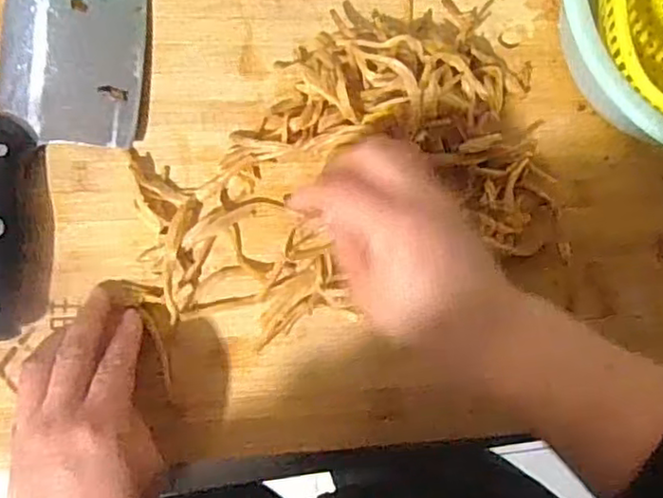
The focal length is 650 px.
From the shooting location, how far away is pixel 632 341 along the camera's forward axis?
426 millimetres

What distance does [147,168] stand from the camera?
0.410m

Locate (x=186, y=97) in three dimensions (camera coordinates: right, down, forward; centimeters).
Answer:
(-9.3, -9.8, 41.8)

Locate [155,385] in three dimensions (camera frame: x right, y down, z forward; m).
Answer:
(-0.106, 0.082, 0.401)

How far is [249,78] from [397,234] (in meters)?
0.173

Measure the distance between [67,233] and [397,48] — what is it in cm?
23.4

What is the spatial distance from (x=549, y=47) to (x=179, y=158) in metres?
0.260

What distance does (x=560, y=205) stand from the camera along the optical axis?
1.403 ft

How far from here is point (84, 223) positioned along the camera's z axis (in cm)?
41.1

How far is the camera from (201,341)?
40.9cm

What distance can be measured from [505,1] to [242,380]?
1.012 ft

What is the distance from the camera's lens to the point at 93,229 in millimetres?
412

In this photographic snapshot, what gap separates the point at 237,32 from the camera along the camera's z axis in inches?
16.54

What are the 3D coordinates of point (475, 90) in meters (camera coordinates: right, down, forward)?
(0.093, -0.103, 0.411)

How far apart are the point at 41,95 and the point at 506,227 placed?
30.0cm

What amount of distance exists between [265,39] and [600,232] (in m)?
0.260

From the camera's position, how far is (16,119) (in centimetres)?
39.9

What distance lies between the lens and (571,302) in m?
0.425
